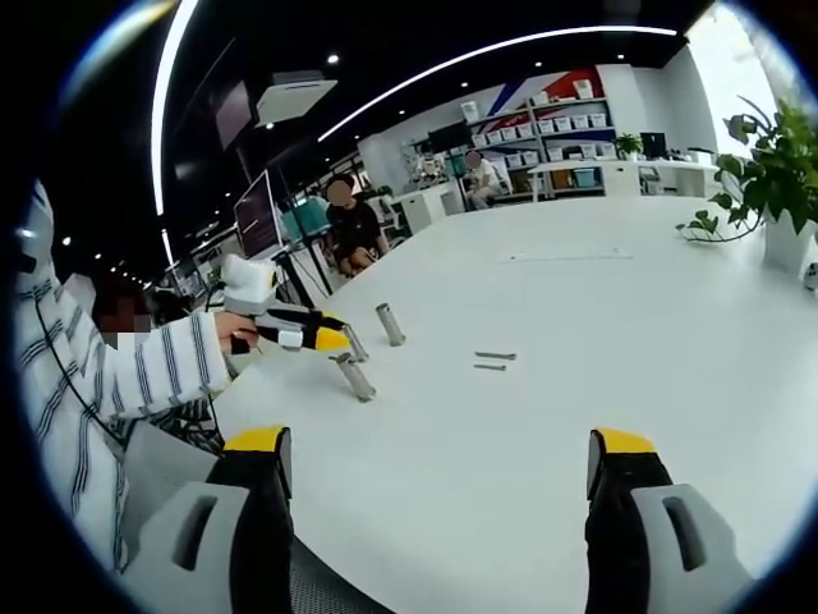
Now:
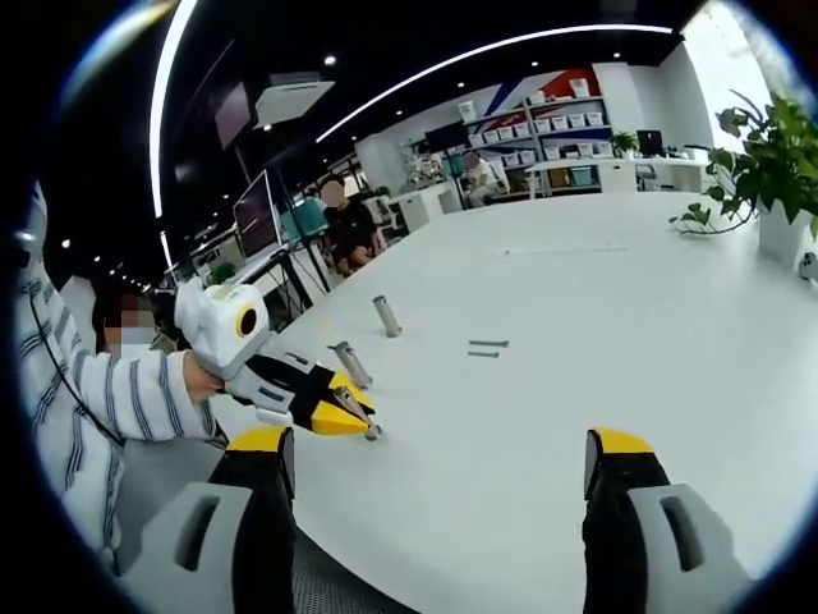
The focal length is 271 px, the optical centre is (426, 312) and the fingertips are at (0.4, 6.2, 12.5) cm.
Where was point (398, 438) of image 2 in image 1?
[399, 447]
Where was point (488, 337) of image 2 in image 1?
[495, 349]
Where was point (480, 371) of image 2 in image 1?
[486, 382]
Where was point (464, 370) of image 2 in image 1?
[470, 381]
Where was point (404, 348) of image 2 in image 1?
[408, 357]
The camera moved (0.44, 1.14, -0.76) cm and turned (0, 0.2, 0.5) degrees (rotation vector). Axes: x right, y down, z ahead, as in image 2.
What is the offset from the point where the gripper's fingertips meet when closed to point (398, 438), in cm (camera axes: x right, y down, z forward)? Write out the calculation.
Match in image 1: (399, 447)
Lens distortion: too large to triangulate
Depth ≈ 24.3 cm
Right of the camera ≈ -2.8 cm
Down from the camera ≈ 12.3 cm
Offset = (right, down, depth) - fingertips = (-2.8, 12.3, 24.3) - (0.4, 6.2, 12.5) = (-3.2, 6.1, 11.8) cm
Would closing now pinch that exact spot? no
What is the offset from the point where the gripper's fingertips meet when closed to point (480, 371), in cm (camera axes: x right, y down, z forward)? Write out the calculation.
Match in image 1: (486, 382)
Lens distortion: too large to triangulate
Depth ≈ 28.8 cm
Right of the camera ≈ 5.9 cm
Down from the camera ≈ 6.5 cm
Offset = (right, down, depth) - fingertips = (5.9, 6.5, 28.8) - (0.4, 6.2, 12.5) = (5.5, 0.3, 16.3) cm
Would closing now pinch that exact spot? no
